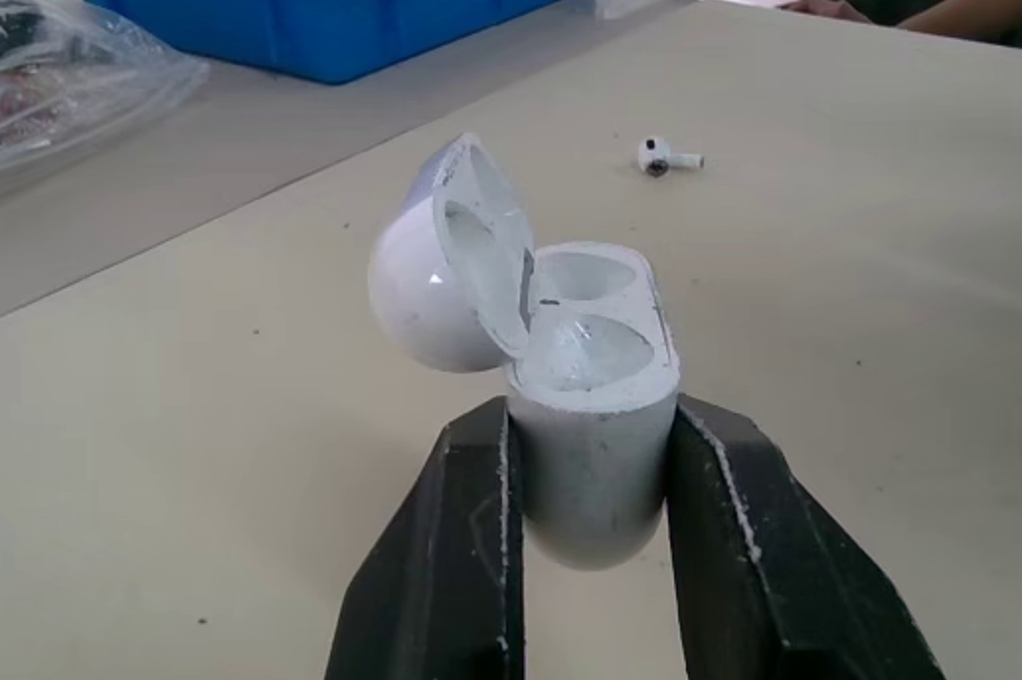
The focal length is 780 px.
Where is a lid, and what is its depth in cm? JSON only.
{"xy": [481, 220], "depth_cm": 9.4}
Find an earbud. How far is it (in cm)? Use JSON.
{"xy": [657, 157], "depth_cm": 33.3}
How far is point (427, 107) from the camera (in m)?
0.40
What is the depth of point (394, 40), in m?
0.45
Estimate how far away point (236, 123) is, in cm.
37.7
